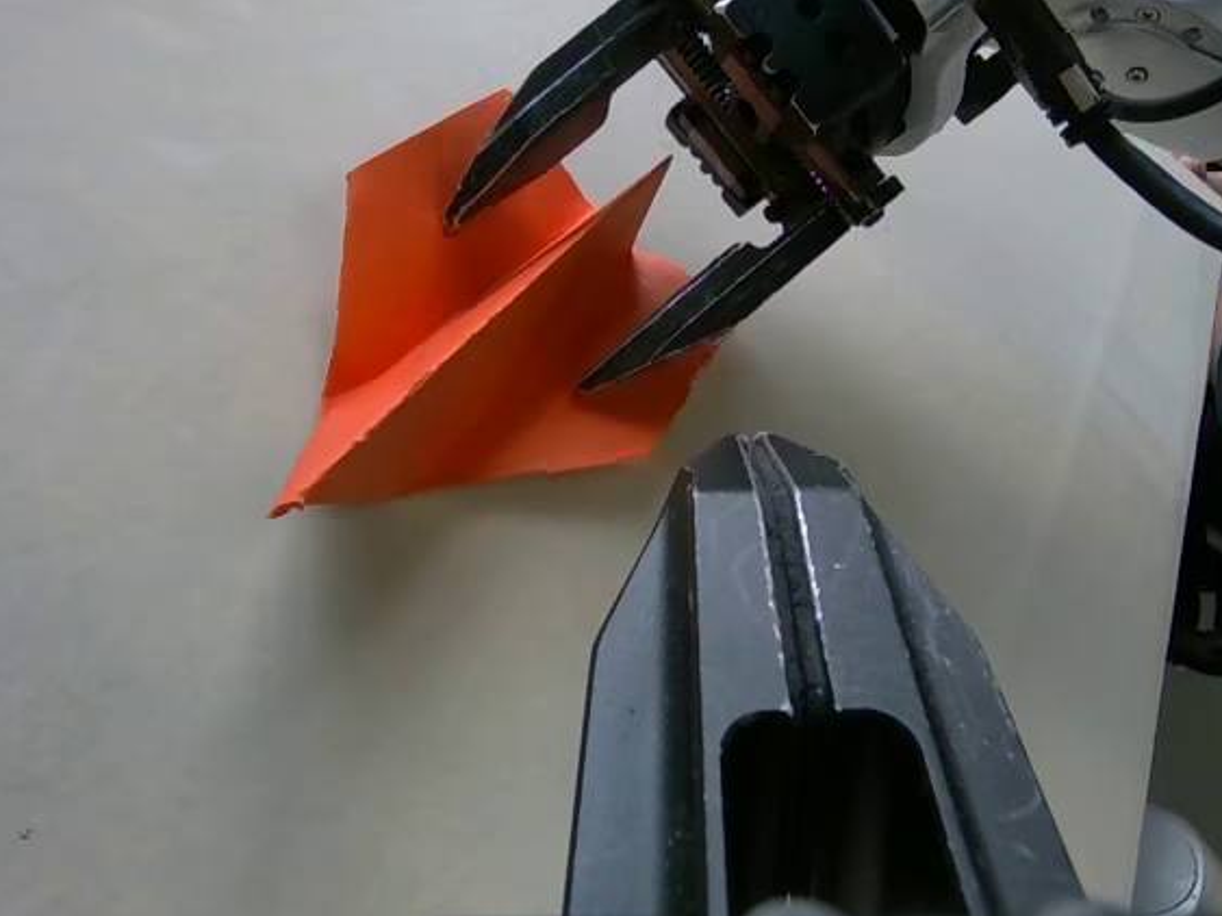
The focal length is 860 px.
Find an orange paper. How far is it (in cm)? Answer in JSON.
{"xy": [472, 333], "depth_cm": 18.2}
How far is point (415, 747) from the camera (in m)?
0.160
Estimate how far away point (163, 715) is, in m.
0.146
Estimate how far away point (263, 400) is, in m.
0.185
